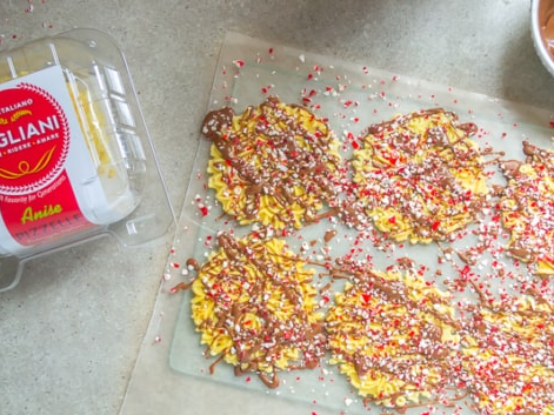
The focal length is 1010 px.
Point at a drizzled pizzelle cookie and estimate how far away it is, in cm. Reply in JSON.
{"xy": [258, 308], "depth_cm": 75.1}
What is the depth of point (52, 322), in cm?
75.4
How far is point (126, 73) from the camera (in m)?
0.747
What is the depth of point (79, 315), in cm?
75.4
